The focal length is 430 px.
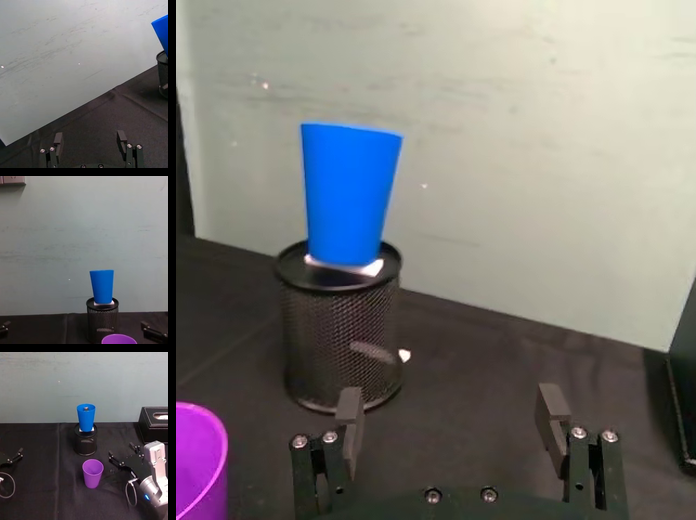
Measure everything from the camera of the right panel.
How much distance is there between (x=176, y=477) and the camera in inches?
7.17

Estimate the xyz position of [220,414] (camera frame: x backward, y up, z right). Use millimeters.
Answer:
(-274, -102, -142)

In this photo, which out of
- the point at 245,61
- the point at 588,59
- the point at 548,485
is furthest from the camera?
the point at 245,61

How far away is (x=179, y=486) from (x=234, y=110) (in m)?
0.781

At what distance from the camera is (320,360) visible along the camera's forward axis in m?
0.265

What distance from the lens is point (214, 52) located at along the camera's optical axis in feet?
2.531

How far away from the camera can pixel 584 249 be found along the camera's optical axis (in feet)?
2.236

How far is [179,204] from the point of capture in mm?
838

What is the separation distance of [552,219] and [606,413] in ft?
1.363

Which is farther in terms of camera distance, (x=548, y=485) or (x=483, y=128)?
(x=483, y=128)

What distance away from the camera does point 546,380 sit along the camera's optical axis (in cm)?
33.9

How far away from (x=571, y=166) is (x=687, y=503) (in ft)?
1.604

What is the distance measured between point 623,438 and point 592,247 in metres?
0.429

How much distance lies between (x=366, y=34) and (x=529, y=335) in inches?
21.51

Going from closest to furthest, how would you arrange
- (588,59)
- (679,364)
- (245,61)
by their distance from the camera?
(679,364), (588,59), (245,61)

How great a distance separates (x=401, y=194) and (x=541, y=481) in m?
0.570

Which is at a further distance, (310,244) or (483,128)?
(483,128)

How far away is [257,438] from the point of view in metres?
0.258

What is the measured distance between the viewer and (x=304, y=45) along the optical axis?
0.712 meters

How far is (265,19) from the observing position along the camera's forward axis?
71.9 cm

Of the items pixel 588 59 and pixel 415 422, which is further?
pixel 588 59

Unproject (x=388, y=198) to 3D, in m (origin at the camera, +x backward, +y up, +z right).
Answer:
(-0.261, 0.038, -0.030)

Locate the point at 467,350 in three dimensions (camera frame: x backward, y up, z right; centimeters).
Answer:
(-36.7, -7.7, 2.7)
